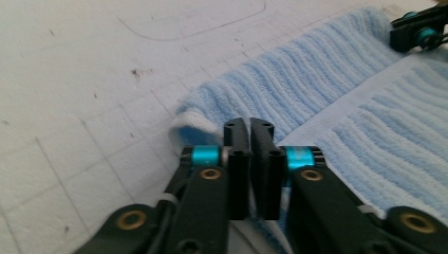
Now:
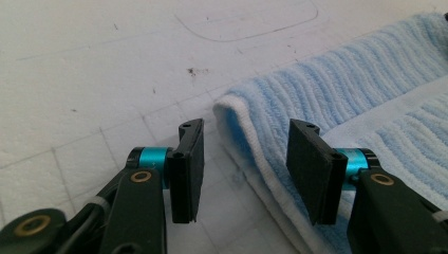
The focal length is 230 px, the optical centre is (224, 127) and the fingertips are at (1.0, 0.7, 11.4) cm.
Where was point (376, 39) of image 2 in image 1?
[326, 36]
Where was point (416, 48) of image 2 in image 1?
[364, 42]
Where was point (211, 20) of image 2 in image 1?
[156, 20]
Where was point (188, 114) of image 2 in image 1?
[132, 116]
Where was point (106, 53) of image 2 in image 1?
[41, 60]
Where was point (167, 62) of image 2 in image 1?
[109, 65]
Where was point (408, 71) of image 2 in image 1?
[357, 64]
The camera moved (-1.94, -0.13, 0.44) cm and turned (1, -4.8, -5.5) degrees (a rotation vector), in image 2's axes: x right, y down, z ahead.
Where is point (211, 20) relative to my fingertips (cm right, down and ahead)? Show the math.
Same point in image 1: (156, 20)
Lens distortion: small
With the camera's turn undone = (156, 20) rotated by (-1, 4.8, 5.5) degrees = (187, 22)
Parallax in x = 187 - 211 = -24 px
Pixels from centre = 187 - 224 = -37 px
Depth = (focal length * move right - pixels from centre * move ahead) / parallax = (230 * (-1.94) - (-37) * 0.44) / (-24) = (-446.2 - (-16.28)) / (-24) = -429.92 / (-24) = 17.9 cm
Right of the camera = (x - centre x) * depth / focal length = (211 - 224) * 17.9 / 230 = -1.0 cm
Down from the camera = (y - centre y) * depth / focal length = (20 - 127) * 17.9 / 230 = -8.3 cm
From the fingertips = (right, down, depth) - fingertips = (-1.0, -8.3, 17.9) - (1.0, 0.7, 11.4) = (-2.0, -9.0, 6.5) cm
Would the fingertips close on that exact spot? no
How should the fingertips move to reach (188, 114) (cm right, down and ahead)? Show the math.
Same point in image 1: (132, 116)
Lens distortion: small
With the camera's turn undone = (132, 116) rotated by (-1, 4.8, 5.5) degrees = (155, 113)
Parallax in x = 155 - 188 = -33 px
Pixels from centre = 155 - 224 = -69 px
Depth = (focal length * move right - pixels from centre * move ahead) / parallax = (230 * (-1.94) - (-69) * 0.44) / (-33) = (-446.2 - (-30.36)) / (-33) = -415.84 / (-33) = 12.6 cm
Right of the camera = (x - centre x) * depth / focal length = (188 - 224) * 12.6 / 230 = -2.0 cm
Down from the camera = (y - centre y) * depth / focal length = (114 - 127) * 12.6 / 230 = -0.7 cm
From the fingertips = (right, down, depth) - fingertips = (-2.0, -0.7, 12.6) - (1.0, 0.7, 11.4) = (-3.0, -1.4, 1.2) cm
Would the fingertips close on that exact spot? no
